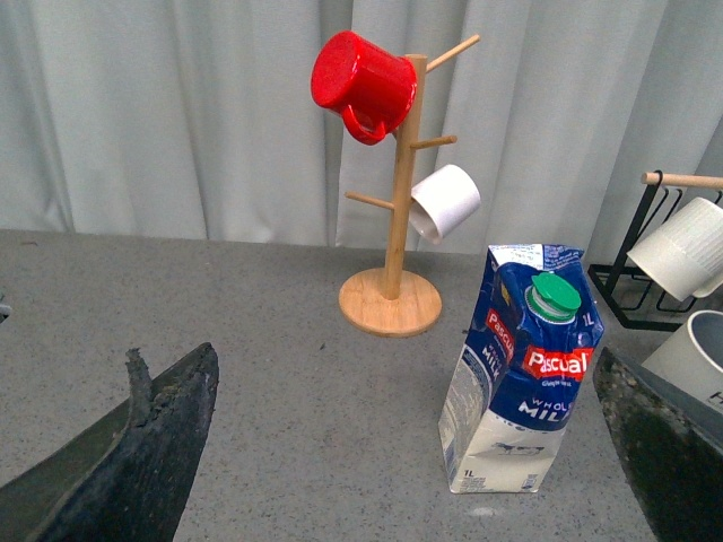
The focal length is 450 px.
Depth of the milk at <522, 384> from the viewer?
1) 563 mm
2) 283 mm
2
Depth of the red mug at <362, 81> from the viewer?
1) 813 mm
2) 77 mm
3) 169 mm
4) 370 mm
4
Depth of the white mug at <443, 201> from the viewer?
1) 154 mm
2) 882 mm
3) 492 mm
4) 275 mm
3
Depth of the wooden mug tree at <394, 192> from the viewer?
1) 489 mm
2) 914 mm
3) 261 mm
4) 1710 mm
1
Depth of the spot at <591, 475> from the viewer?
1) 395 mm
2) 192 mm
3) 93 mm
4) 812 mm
1
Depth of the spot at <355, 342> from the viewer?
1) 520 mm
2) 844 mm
1
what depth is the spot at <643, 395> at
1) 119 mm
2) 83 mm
2
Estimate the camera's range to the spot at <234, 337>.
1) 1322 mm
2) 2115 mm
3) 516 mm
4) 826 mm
3
